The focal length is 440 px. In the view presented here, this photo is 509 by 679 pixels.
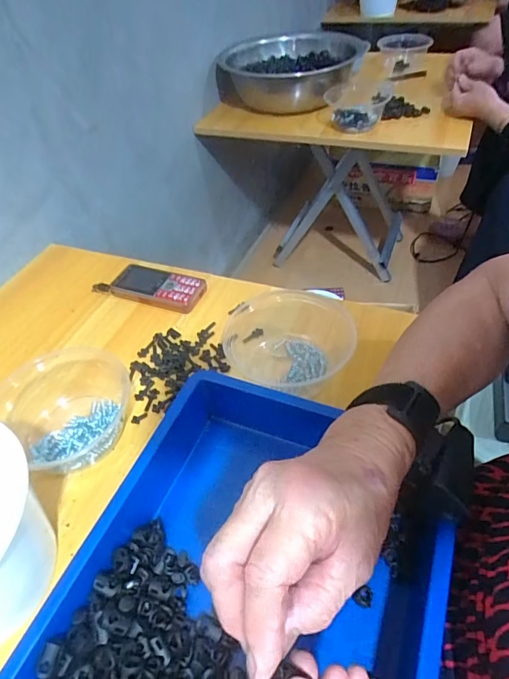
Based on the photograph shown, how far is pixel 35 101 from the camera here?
0.633 meters

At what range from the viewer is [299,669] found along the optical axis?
223mm

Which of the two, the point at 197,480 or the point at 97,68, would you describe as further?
the point at 97,68

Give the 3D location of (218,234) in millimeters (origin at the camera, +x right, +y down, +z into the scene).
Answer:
(-110, -320, 1332)

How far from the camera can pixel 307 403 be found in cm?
39.5

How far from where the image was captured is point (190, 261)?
1.269 meters

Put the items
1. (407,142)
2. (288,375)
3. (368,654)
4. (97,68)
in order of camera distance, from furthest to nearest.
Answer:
(407,142) → (97,68) → (288,375) → (368,654)

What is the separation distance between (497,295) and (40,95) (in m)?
0.668

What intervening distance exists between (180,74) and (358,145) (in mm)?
462

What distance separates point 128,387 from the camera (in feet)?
1.623

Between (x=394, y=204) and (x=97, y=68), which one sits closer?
(x=97, y=68)

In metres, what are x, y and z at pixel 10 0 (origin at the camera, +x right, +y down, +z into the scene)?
(-0.330, -0.458, 0.593)

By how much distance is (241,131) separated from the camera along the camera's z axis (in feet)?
3.250

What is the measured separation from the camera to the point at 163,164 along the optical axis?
1.060 metres

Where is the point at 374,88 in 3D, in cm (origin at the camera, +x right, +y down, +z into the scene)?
(27.0, -56.7, 99.1)

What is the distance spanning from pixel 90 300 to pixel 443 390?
490 mm

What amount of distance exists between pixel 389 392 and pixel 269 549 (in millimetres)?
141

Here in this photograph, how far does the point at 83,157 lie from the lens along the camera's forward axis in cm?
76.7

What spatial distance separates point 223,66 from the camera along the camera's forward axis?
0.996 meters

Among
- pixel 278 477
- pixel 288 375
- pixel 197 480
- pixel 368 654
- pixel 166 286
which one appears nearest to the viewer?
pixel 278 477

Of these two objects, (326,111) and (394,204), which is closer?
(326,111)

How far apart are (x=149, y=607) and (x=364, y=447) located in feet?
0.666

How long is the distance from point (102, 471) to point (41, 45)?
0.617 m
